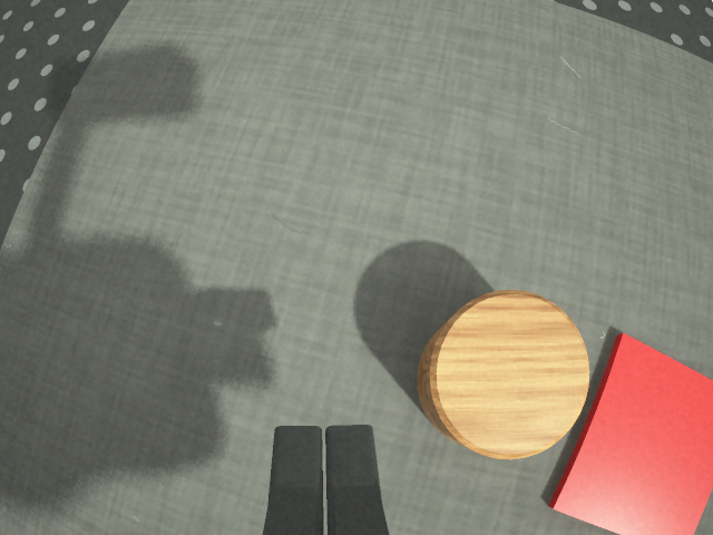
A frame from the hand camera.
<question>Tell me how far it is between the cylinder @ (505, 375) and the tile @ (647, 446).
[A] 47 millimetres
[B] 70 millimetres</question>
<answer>B</answer>
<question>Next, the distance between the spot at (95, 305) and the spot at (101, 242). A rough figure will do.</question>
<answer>24 millimetres</answer>
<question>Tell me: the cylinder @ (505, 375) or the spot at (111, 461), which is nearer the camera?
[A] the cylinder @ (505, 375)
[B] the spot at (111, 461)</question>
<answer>A</answer>
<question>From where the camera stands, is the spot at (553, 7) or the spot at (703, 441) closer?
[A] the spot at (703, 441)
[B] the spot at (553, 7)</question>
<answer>A</answer>
